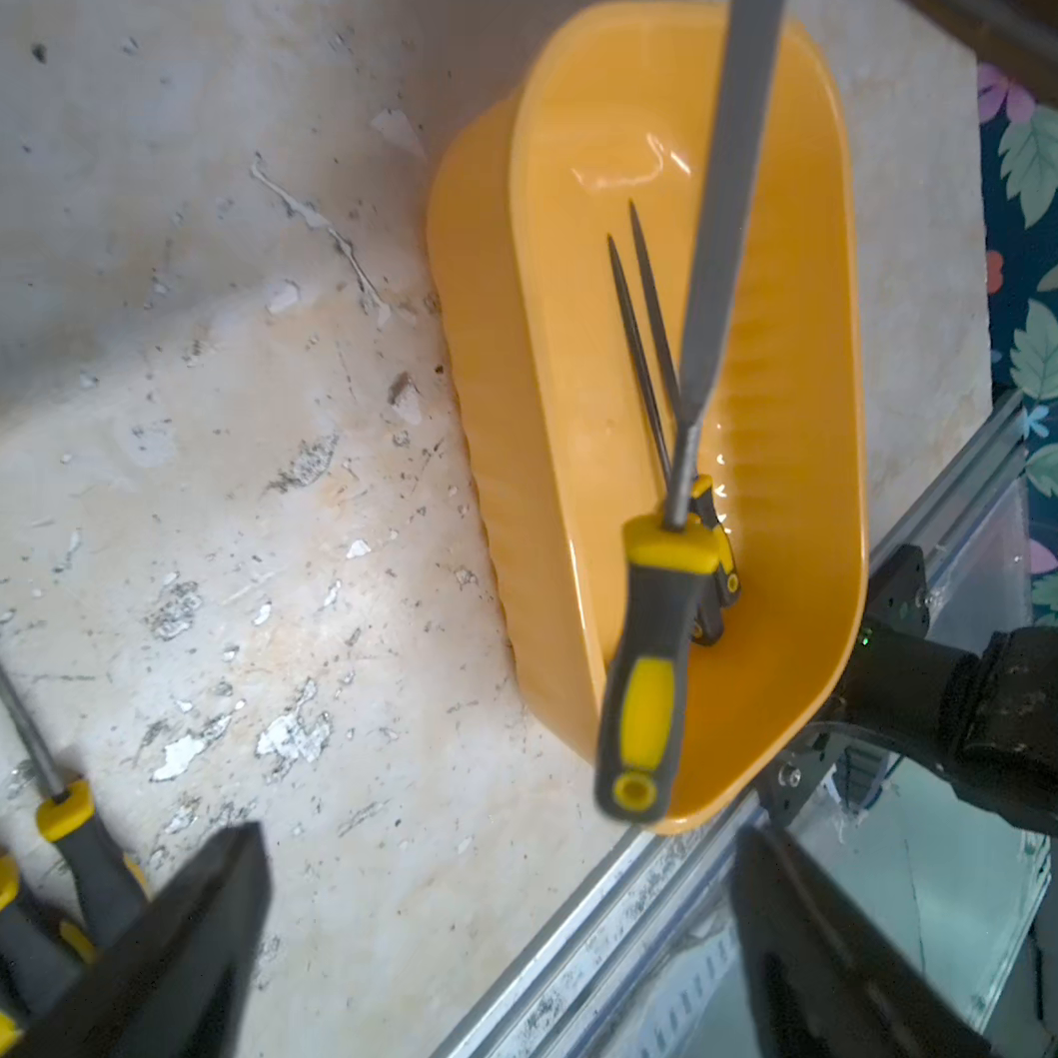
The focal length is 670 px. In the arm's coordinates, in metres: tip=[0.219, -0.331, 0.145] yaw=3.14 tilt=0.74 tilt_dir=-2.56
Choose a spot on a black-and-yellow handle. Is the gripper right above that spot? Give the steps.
Black-and-yellow handle: at (114, 897)
Where the gripper would land: (244, 624)
Gap right in the image ≈ -0.039 m
Gap up in the image ≈ -0.058 m
Image right, in the arm's axes = (cos(yaw), sin(yaw)) = (cos(3.14), sin(3.14)) = (-1.000, 0.002)
Image up, in the arm's axes = (-sin(yaw), cos(yaw)) = (-0.002, -1.000)
Move = gap right × image right + gap up × image up = -0.039 × (-1.000, 0.002) + (-0.058) × (-0.002, -1.000) = (0.039, 0.058) m
New position = tip + move = (0.219, -0.331) + (0.039, 0.058) = (0.258, -0.273) m
Distance to move = √(0.039² + 0.058²) = 0.070 m
Lined up (within 0.02 m)? 0.070 ≥ 0.02, so no
